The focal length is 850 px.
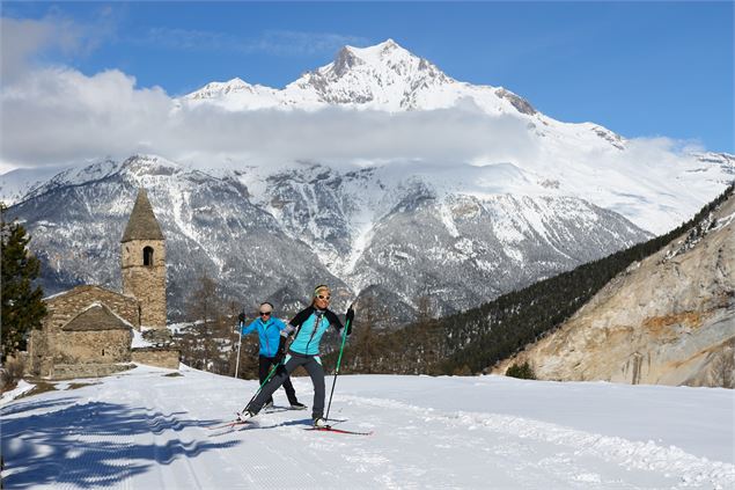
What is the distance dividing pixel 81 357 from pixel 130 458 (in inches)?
1771

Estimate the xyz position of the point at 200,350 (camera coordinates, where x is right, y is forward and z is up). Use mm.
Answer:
(-14634, 74875, -9248)

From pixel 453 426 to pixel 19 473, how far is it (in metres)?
6.51

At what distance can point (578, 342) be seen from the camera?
173 feet

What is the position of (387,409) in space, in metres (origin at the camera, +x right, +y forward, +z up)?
(0.38, 16.45, -3.17)

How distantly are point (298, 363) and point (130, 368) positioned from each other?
4018 centimetres

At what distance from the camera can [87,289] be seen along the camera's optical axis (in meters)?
56.4

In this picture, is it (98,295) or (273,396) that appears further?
(98,295)

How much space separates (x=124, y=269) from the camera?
6506 cm

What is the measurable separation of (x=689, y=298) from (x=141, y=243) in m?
39.8

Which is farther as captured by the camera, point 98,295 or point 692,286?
point 98,295

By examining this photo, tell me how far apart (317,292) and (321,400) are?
67.0 inches

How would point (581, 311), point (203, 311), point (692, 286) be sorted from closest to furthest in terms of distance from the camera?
point (692, 286)
point (581, 311)
point (203, 311)

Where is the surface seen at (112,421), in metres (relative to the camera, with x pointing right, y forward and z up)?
(-4.57, 15.32, -3.16)

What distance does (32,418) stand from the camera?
54.3 ft

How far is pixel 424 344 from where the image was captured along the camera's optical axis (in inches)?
2783

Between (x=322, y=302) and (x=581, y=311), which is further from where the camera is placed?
(x=581, y=311)

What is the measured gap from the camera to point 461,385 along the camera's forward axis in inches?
864

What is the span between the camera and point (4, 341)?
3030cm

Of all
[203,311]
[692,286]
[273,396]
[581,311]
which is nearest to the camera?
[273,396]

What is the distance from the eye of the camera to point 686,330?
44.2 meters

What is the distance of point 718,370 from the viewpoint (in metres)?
36.7

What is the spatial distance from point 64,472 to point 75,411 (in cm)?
856
